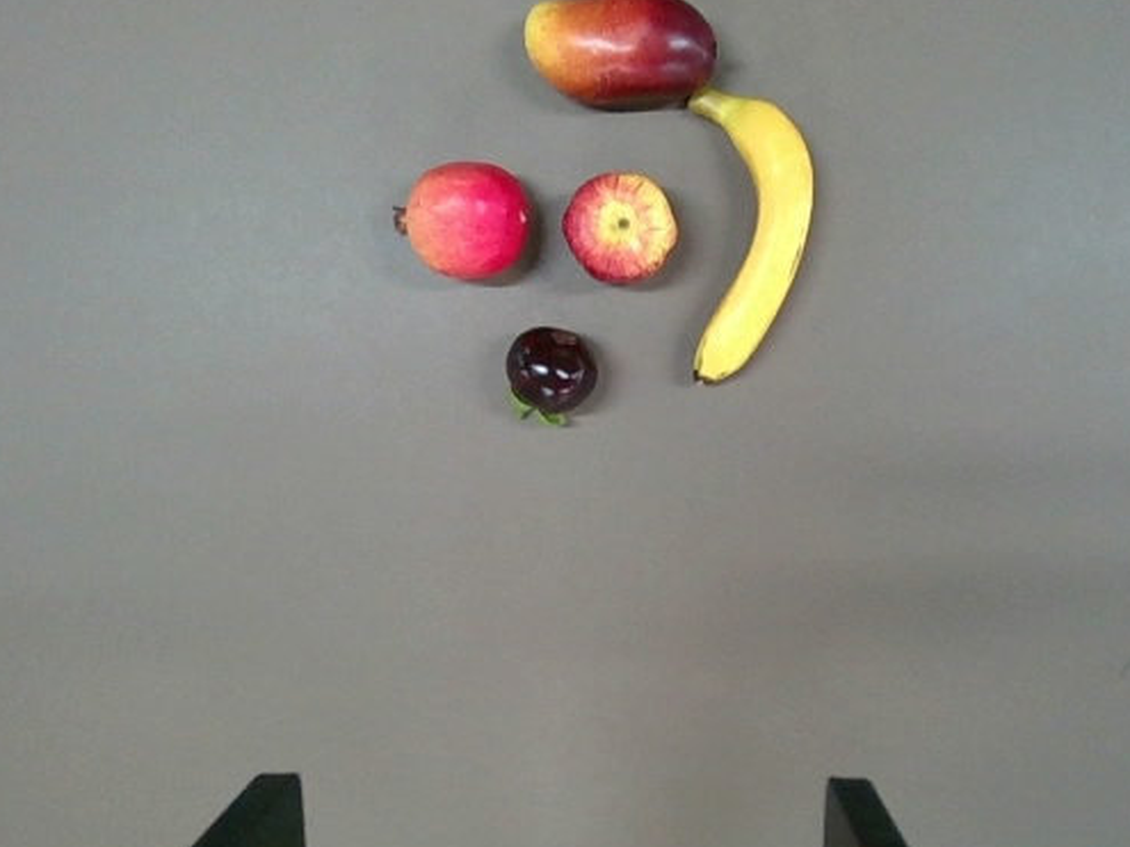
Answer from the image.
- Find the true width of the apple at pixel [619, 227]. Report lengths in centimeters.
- 6.5 centimeters
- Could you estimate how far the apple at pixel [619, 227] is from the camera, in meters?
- 0.552 meters
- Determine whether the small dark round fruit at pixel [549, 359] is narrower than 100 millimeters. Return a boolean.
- True
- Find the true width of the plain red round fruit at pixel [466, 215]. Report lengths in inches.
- 3.5 inches
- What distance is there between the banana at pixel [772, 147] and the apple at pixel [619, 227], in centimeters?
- 11.4 centimeters
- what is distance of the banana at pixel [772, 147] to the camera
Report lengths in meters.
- 0.566 meters
